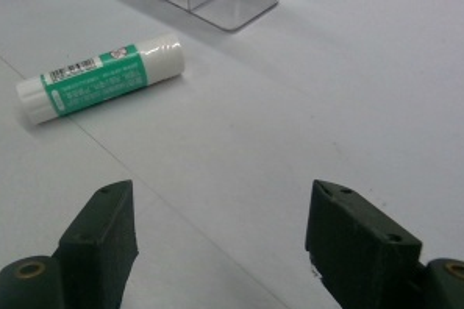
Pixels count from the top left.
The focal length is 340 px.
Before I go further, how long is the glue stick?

about 95 mm

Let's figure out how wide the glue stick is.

about 25 mm

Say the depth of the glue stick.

about 195 mm

